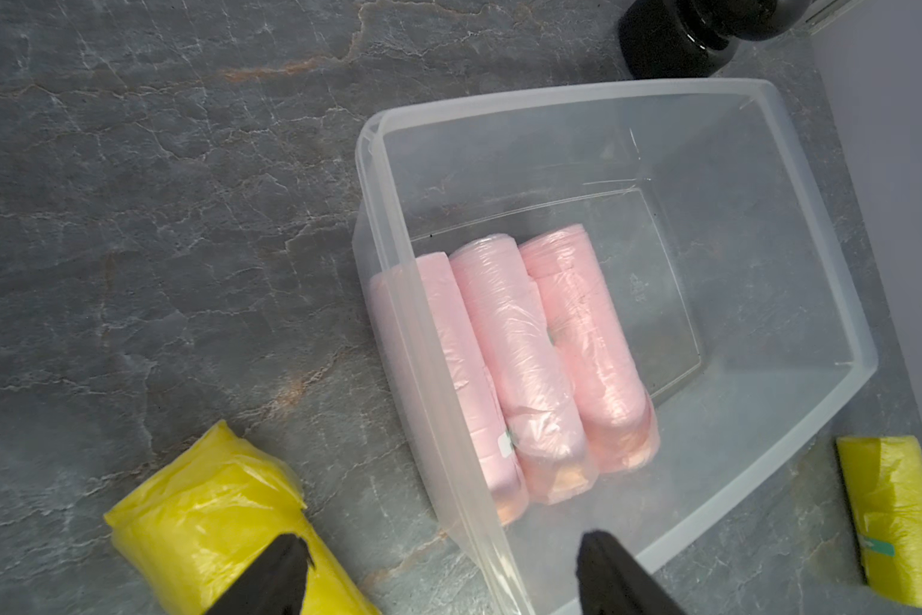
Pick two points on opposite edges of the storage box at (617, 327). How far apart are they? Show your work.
True size: about 19.9 cm
Opposite edges: (532, 90), (694, 539)
Size in pixels = sqrt((694 - 532)^2 + (539 - 90)^2) = 477 px
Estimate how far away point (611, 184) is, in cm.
32.5
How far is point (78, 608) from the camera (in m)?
0.164
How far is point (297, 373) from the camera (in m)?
0.211
